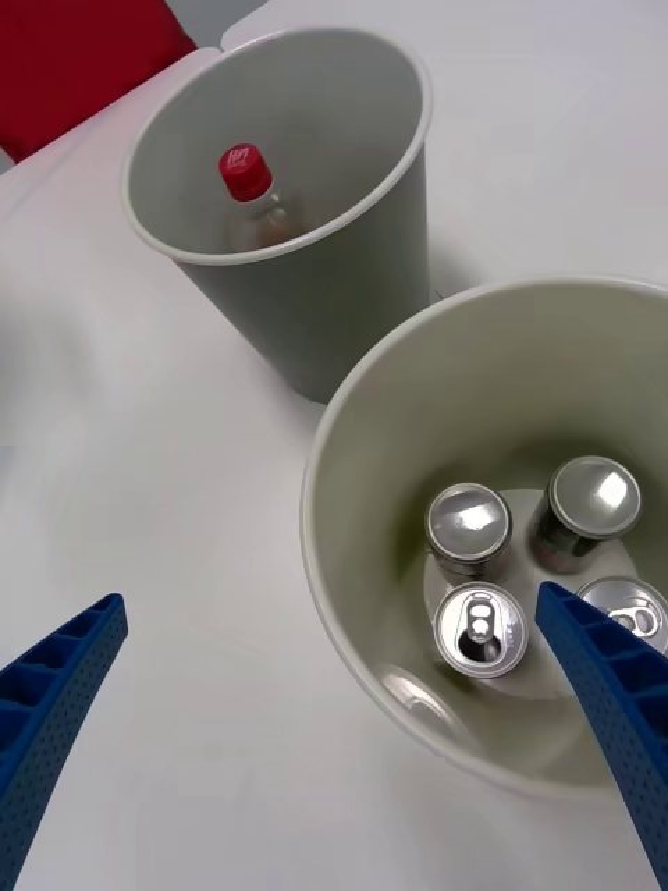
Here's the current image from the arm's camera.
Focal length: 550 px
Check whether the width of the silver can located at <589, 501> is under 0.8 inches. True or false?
False.

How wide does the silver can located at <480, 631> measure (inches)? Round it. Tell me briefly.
Something like 2 inches.

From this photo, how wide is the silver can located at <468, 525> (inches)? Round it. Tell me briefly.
Approximately 2 inches.

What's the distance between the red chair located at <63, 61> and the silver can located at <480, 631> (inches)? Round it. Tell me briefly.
About 36 inches.

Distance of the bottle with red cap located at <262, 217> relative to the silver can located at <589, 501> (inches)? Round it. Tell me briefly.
Best guess: 12 inches.

